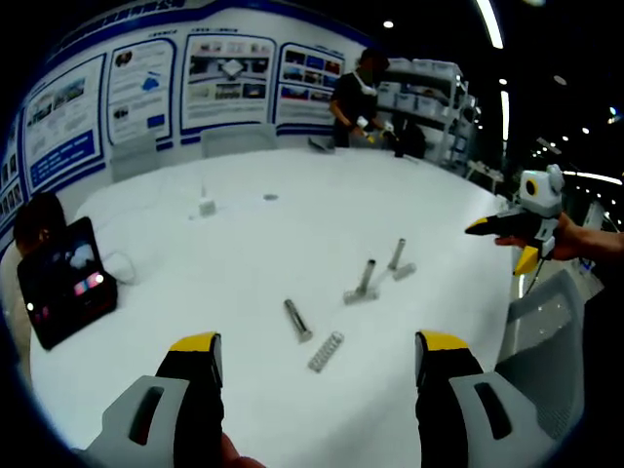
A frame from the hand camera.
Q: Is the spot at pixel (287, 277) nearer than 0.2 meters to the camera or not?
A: No
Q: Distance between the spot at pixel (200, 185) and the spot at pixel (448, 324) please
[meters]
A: The distance is about 0.707 meters.
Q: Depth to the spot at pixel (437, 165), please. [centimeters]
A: 198.6 centimeters from the camera.
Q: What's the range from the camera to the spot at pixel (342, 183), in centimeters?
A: About 67.8 centimeters.
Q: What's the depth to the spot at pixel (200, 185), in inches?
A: 22.2 inches, roughly.
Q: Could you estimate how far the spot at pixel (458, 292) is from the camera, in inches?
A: Approximately 12.0 inches.
